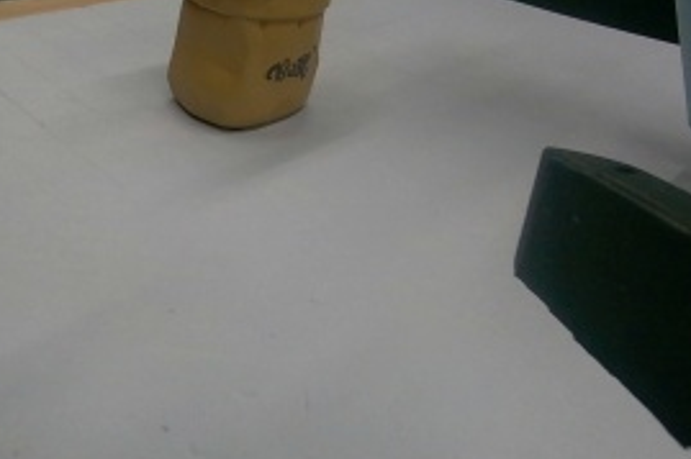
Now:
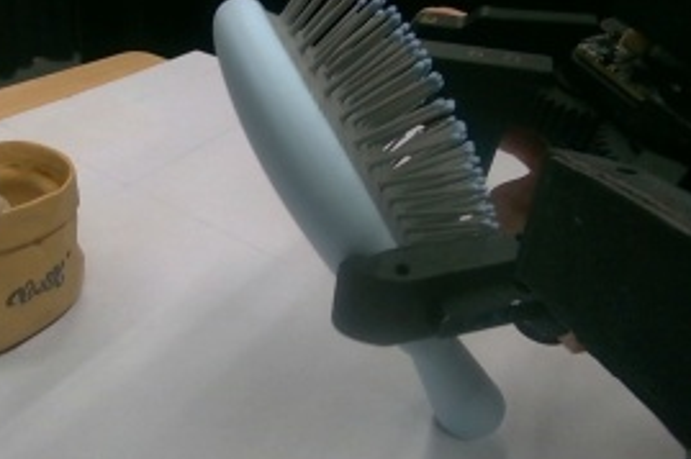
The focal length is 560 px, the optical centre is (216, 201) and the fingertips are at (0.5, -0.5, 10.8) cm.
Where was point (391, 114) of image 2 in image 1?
out of view
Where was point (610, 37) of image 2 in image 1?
out of view
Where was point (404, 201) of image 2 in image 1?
out of view
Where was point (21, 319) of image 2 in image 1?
[272, 97]
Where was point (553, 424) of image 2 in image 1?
out of view
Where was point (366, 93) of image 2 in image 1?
out of view
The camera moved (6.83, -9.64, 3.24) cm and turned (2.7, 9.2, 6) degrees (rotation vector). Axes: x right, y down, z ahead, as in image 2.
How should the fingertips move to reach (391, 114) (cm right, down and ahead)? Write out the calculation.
Same point in image 1: out of view, so can't triangulate
Depth by eye ≈ 12.6 cm
Right of the camera = (x − centre x) × depth / focal length = (391 − 216) × 12.6 / 560 = 3.9 cm
Down from the camera = (y − centre y) × depth / focal length = (114 − 201) × 12.6 / 560 = -2.0 cm
Offset = (right, down, depth) − fingertips = (3.9, -2.0, 12.6) − (0.5, -0.5, 10.8) = (3.4, -1.5, 1.8) cm
Would the fingertips close on that exact spot? no
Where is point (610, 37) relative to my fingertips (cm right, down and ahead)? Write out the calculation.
Same point in image 1: out of view, so can't triangulate
Depth by eye ≈ 16.1 cm
Right of the camera = (x − centre x) × depth / focal length = (610 − 216) × 16.1 / 560 = 11.3 cm
Down from the camera = (y − centre y) × depth / focal length = (37 − 201) × 16.1 / 560 = -4.7 cm
Offset = (right, down, depth) − fingertips = (11.3, -4.7, 16.1) − (0.5, -0.5, 10.8) = (10.8, -4.2, 5.3) cm
Would the fingertips close on that exact spot? no
